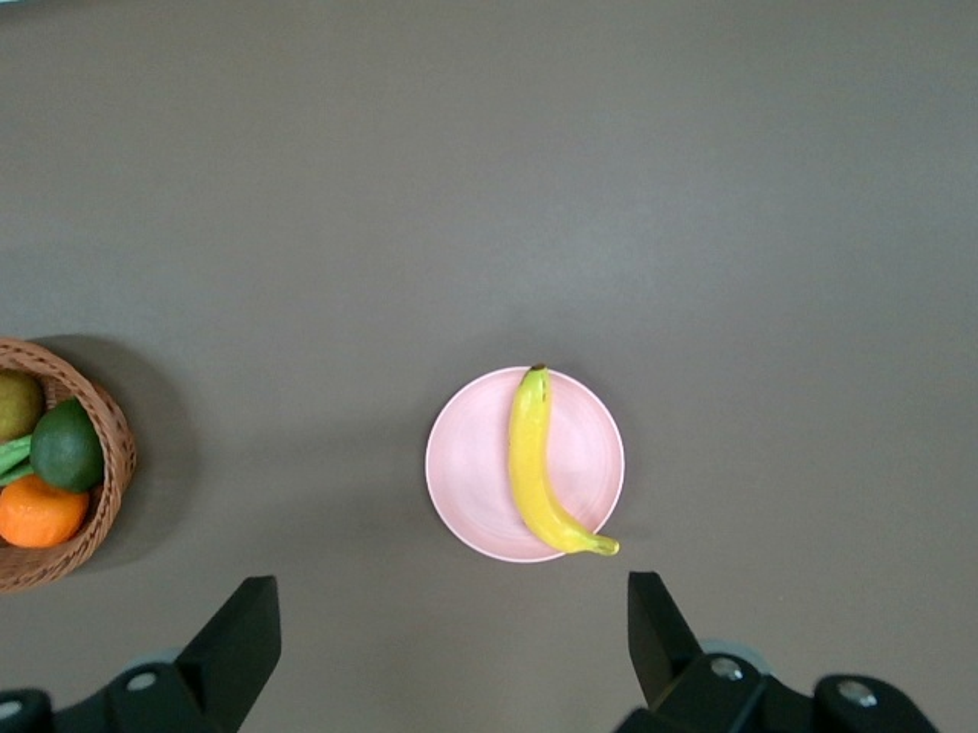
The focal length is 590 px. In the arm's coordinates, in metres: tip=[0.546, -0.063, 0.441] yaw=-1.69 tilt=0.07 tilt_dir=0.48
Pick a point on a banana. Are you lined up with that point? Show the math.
Banana: at (547, 519)
Going straight down, the gripper lands at: (495, 402)
Offset right in the image ≈ 0.052 m
Offset up in the image ≈ -0.113 m
Image right, in the arm's axes = (cos(yaw), sin(yaw)) = (cos(-1.69), sin(-1.69)) = (-0.119, -0.993)
Image up, in the arm's axes = (-sin(yaw), cos(yaw)) = (0.993, -0.119)
Move = offset right × image right + offset up × image up = 0.052 × (-0.119, -0.993) + (-0.113) × (0.993, -0.119) = (-0.118, -0.038) m
Goal = tip + move = (0.546, -0.063) + (-0.118, -0.038) = (0.428, -0.101) m
Distance to move = √((-0.118)² + (-0.038)²) = 0.124 m
Lined up (within 0.02 m)? 0.124 ≥ 0.02, so no
